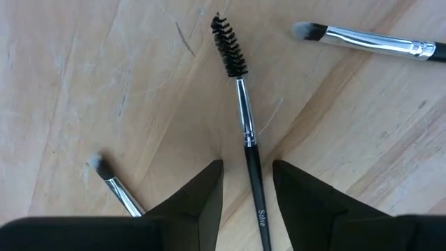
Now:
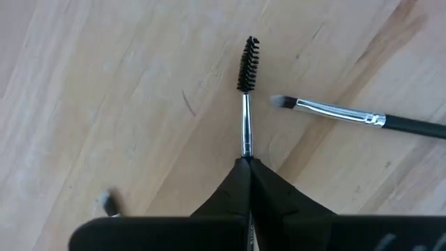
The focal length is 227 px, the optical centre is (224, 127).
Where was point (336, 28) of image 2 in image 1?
out of view
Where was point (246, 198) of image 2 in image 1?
on the gripper
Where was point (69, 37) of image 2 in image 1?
out of view
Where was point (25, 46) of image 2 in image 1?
out of view
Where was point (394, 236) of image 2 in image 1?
on the gripper
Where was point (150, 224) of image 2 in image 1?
on the gripper
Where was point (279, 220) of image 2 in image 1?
on the gripper
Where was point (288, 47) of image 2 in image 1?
out of view
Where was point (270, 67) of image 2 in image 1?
out of view
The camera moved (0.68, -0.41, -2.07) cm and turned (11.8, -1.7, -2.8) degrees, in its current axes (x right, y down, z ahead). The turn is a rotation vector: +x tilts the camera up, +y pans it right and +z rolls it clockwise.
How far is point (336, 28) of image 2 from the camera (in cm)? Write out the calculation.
In image 1: out of view, so can't triangulate
Depth ≈ 9.9 cm
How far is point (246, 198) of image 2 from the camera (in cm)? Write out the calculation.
In image 1: it moves with the camera, so can't triangulate
Depth ≈ 6.7 cm
